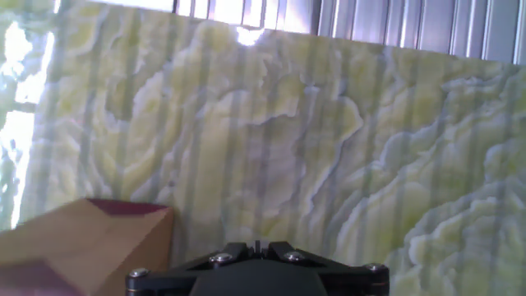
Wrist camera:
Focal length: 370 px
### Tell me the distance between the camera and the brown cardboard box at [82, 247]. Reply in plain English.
0.26 meters.

